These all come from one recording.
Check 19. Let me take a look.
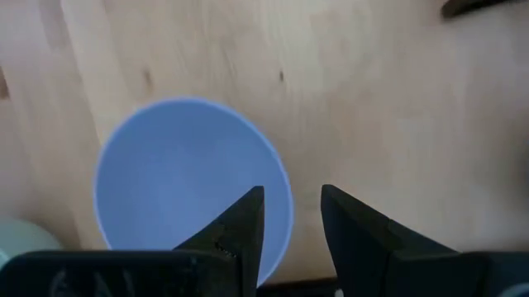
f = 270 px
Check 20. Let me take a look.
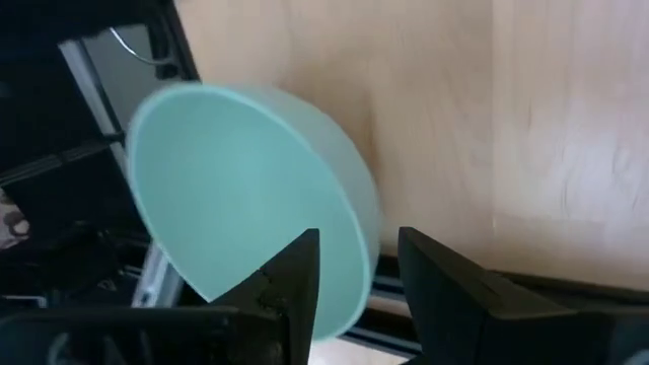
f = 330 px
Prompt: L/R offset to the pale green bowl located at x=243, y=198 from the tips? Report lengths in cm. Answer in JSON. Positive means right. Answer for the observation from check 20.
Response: {"right_cm": -6.6}

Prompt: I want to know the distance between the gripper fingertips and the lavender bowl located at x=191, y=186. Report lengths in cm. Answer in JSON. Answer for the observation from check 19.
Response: {"value_cm": 14.9}

